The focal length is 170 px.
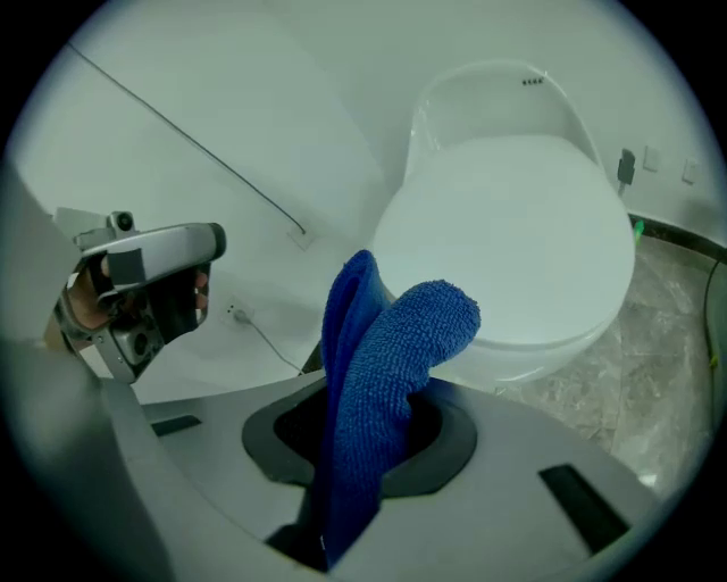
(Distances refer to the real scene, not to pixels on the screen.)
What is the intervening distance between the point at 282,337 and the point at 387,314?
0.60 meters

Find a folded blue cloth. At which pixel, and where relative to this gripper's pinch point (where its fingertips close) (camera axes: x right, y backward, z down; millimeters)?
(387, 365), offset (17, 39, -21)

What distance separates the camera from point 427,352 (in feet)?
0.23

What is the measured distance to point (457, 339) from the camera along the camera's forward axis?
0.252ft

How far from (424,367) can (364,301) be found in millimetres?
43

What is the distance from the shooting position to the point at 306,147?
528 millimetres

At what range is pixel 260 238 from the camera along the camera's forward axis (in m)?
0.48

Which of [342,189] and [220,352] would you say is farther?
[342,189]

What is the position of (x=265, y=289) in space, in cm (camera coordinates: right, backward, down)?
(-32.0, -51.6, 0.3)

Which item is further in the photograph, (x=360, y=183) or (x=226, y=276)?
(x=360, y=183)

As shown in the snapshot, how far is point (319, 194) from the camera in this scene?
613 mm

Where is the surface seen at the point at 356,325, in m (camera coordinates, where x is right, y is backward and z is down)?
(-0.004, -0.083, 0.018)

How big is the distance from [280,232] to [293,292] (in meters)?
0.21

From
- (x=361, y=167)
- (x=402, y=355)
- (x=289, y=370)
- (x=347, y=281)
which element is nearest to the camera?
(x=402, y=355)

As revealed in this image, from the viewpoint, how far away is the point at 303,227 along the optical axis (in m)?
0.59

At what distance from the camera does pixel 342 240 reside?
72.6cm

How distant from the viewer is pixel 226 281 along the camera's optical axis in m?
0.43

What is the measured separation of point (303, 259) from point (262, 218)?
0.20 m

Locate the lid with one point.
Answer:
[510,227]
